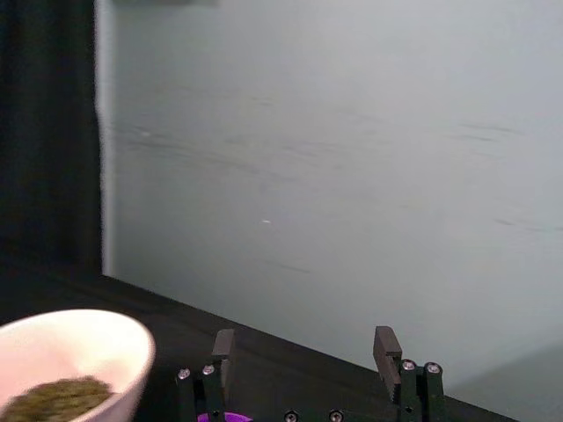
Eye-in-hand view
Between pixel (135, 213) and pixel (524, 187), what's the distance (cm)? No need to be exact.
82 cm
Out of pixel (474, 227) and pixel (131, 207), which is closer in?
Pixel (474, 227)
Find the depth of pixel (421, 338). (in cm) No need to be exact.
68 cm
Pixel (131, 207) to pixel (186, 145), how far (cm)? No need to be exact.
23 cm
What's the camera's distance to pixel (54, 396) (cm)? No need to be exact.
29 cm
